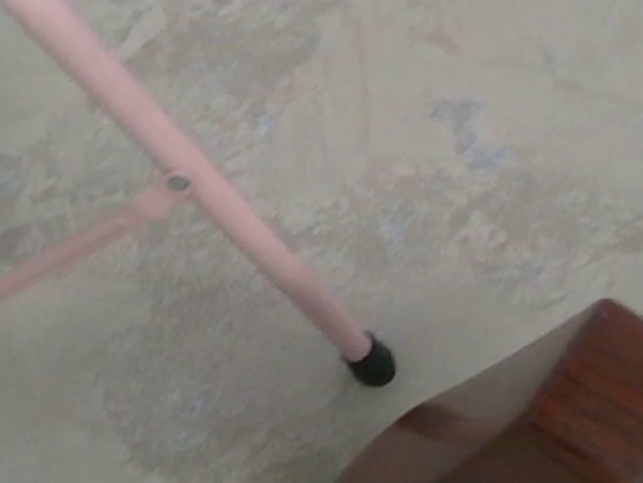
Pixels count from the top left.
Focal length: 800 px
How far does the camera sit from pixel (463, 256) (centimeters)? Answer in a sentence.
Pixel (463, 256) is at a depth of 40.9 centimeters.
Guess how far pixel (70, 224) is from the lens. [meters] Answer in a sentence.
The depth of pixel (70, 224) is 0.403 meters.
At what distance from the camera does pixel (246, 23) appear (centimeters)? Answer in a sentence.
The estimated depth of pixel (246, 23) from the camera is 49.9 centimeters.
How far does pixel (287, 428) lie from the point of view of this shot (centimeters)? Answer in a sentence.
Along the camera's viewing axis, pixel (287, 428) is 35.0 centimeters out.
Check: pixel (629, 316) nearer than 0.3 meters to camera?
yes
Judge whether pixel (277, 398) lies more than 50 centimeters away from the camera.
no
